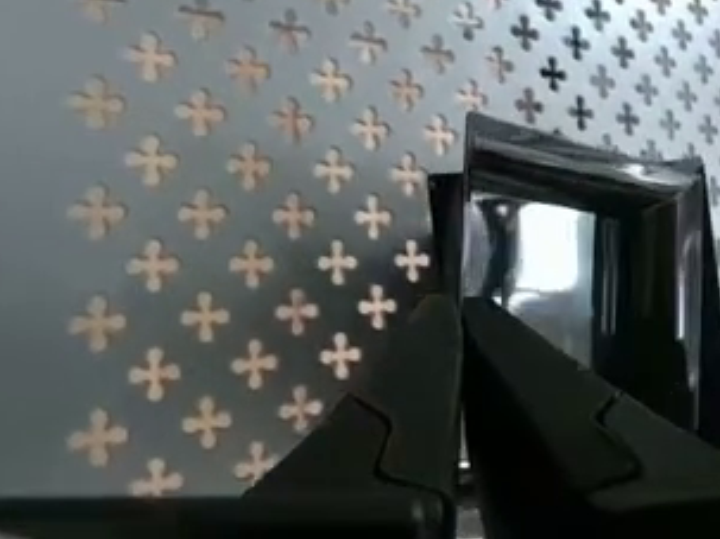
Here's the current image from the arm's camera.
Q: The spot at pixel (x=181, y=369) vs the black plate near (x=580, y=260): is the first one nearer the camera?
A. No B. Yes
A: B
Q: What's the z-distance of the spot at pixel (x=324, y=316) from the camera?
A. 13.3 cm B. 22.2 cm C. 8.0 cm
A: A
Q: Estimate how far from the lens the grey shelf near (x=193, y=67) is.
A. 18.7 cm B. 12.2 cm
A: B
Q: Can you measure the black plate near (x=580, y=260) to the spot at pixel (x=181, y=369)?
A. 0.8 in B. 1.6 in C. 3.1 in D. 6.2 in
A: C
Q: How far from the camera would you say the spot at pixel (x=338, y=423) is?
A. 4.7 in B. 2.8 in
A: B
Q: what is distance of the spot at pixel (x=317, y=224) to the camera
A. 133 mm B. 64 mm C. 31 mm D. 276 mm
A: A
